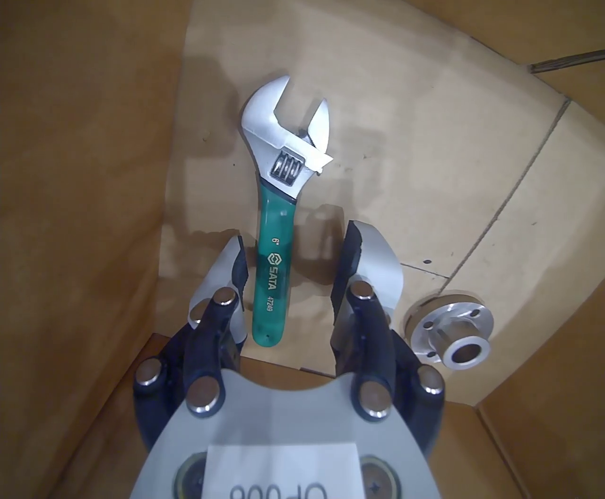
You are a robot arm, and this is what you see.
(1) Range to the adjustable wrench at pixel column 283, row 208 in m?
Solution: The depth is 0.116 m.
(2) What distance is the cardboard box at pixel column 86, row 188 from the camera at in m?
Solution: Looks like 0.068 m.
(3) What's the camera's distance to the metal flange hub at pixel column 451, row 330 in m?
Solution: Estimated at 0.138 m.
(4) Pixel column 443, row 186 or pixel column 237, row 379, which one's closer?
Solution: Pixel column 237, row 379 is closest.
